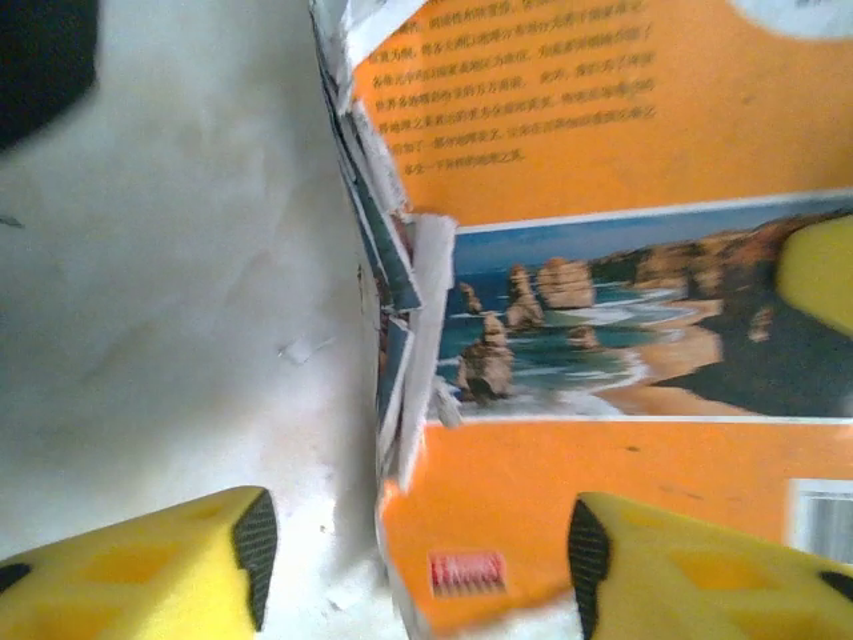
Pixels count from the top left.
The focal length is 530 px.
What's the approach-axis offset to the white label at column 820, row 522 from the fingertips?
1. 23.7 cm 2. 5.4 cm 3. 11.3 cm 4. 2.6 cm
4
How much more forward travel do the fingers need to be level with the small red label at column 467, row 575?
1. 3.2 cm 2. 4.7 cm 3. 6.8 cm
1
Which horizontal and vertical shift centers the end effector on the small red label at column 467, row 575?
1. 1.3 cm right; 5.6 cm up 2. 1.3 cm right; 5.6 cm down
2
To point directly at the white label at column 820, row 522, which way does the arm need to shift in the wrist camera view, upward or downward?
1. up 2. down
2
